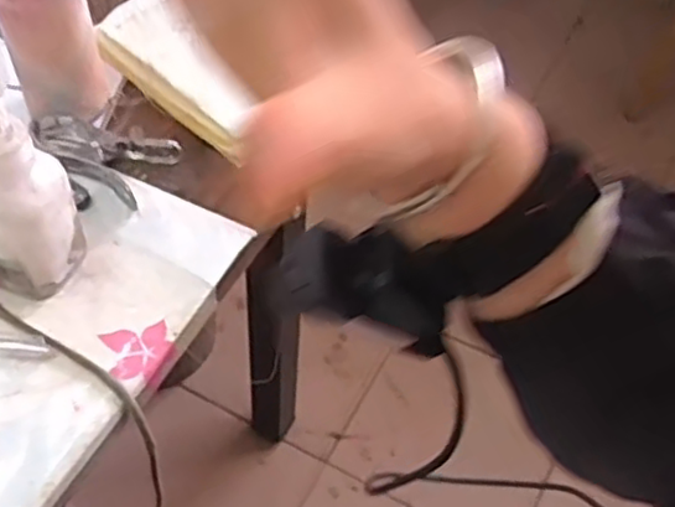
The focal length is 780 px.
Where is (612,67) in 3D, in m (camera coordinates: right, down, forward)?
(0.531, -0.355, 1.579)

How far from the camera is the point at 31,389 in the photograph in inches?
18.58

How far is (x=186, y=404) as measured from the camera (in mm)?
1172

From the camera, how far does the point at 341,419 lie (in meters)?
1.187

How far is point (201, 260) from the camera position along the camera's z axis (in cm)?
54.1

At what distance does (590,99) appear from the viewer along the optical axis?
1666mm

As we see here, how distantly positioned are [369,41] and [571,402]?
17.6cm

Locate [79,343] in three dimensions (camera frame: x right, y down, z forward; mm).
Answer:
(-167, 59, 492)

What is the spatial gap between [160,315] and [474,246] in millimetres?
308

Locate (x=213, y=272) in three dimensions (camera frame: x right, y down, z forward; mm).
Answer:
(-86, 14, 537)

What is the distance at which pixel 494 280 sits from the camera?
26.8cm

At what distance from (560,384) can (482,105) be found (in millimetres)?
123

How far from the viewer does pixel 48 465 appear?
44.1 centimetres

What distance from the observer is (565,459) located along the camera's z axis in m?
0.317

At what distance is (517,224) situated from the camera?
24.8cm
